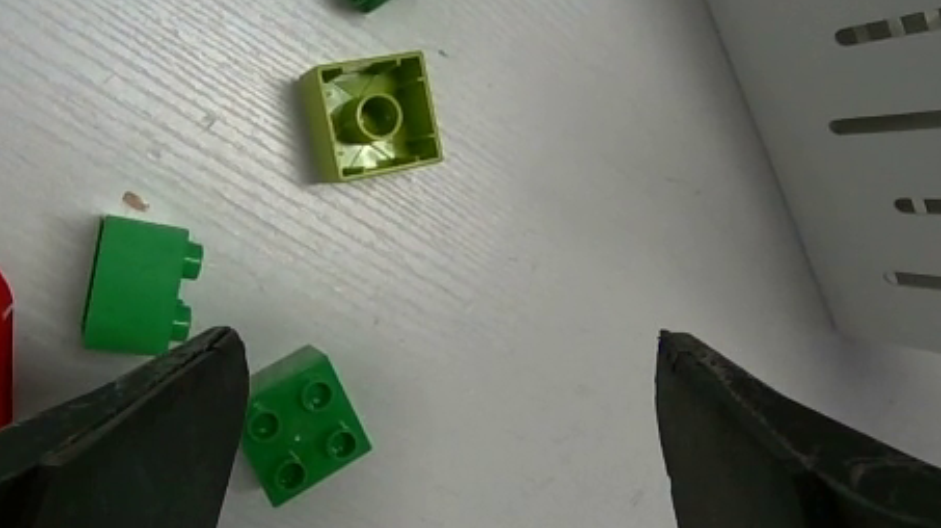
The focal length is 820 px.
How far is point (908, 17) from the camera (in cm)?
23.6
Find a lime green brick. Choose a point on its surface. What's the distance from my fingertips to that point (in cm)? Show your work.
Where the fingertips would meet: at (447, 349), depth ≈ 14.9 cm
Lime green brick: at (370, 104), depth ≈ 23.5 cm
Forward = object depth - fingertip depth = 23.5 - 14.9 = 8.6 cm
Right of the fingertips ≈ -2.5 cm
Down from the fingertips ≈ -6.0 cm
Total distance = sqrt(forward^2 + right^2 + down^2) = sqrt(8.6^2 + (-2.5)^2 + (-6.0)^2) = 10.8 cm
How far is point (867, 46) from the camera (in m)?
0.253
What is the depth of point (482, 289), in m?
0.267
